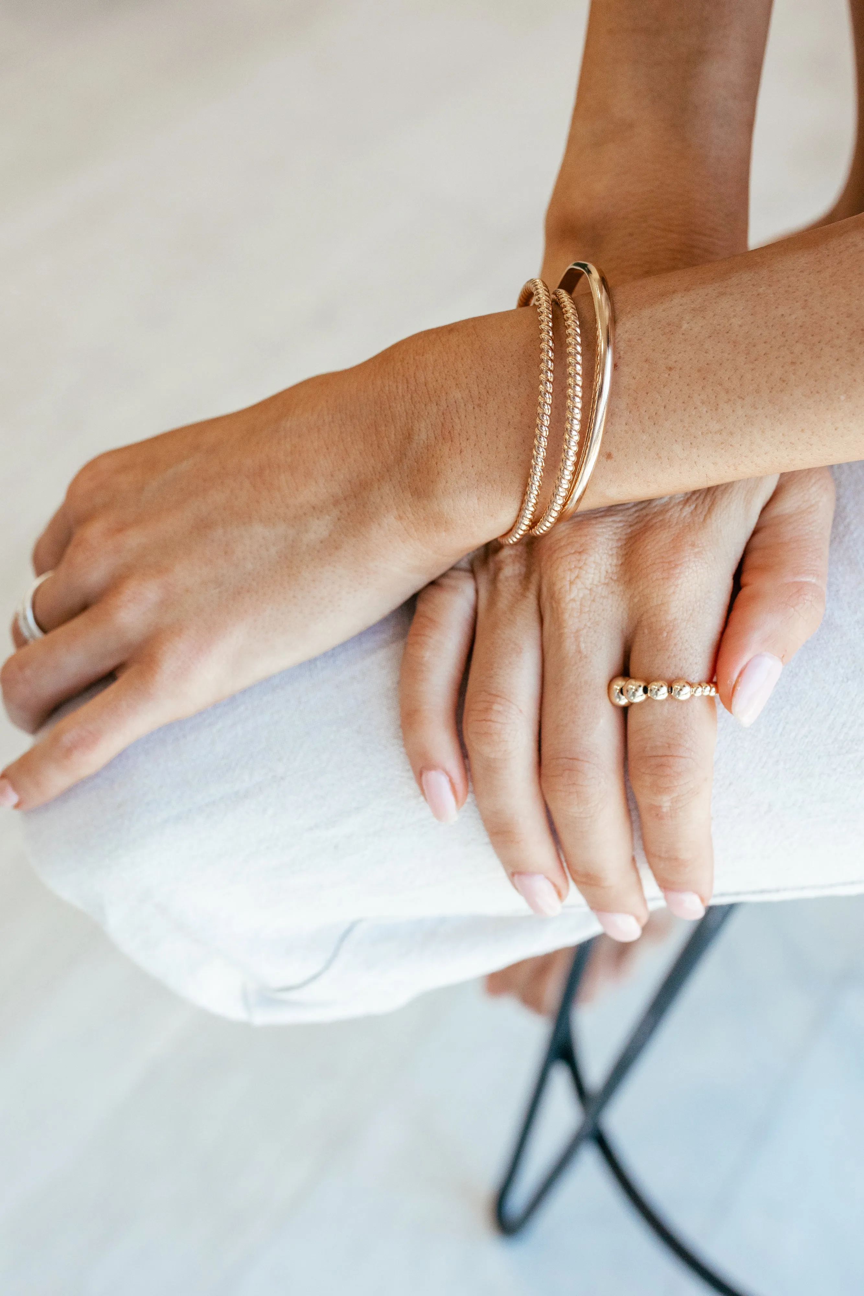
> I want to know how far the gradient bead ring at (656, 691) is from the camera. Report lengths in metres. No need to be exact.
about 0.28 metres
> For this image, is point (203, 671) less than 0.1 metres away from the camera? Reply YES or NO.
NO
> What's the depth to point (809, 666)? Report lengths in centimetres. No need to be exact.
about 29 centimetres
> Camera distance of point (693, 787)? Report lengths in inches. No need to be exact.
about 11 inches
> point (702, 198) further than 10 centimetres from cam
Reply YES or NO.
YES
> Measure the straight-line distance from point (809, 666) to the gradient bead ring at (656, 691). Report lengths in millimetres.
about 38 millimetres
